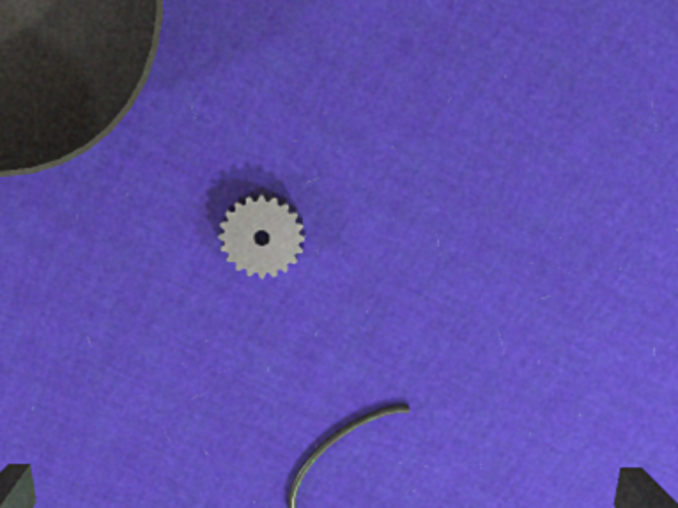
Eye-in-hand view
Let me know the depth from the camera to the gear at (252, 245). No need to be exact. Approximately 41 centimetres
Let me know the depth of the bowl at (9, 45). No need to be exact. Approximately 39 centimetres
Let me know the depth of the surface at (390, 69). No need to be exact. Approximately 40 centimetres
